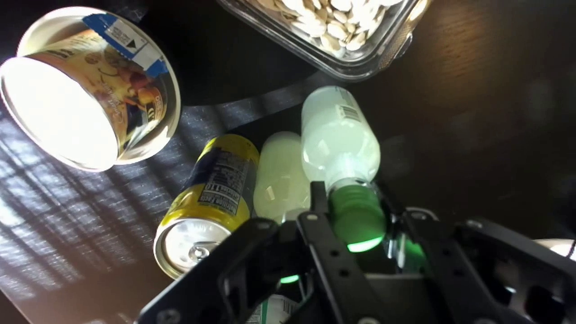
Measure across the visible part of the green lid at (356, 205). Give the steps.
Physical span ≈ 2.6 cm
Edge pixels: (354, 185), (361, 242)
Span in pixels = sqrt((361 - 354)^2 + (242 - 185)^2) = 57 px
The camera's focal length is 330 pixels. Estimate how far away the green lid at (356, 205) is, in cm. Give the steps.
Distance = focal length * physical span / span in pixels = 330 * 2.6 / 57 = 15.1 cm
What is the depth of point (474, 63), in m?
0.30
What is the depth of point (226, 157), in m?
0.27
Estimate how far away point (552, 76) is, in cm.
30.4
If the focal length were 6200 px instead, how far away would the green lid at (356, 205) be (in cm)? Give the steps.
Distance = focal length * physical span / span in pixels = 6200 * 2.6 / 57 = 282.8 cm
